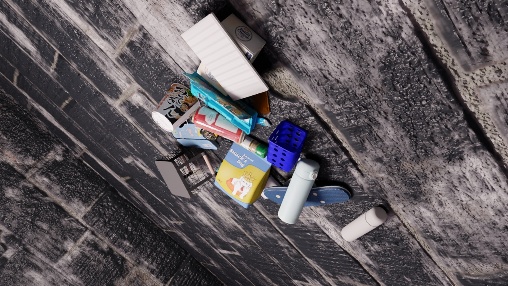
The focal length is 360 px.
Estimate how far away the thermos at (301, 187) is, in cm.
108.6
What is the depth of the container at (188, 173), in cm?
145.4
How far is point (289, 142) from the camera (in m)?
0.98
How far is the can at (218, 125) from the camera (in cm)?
111.8
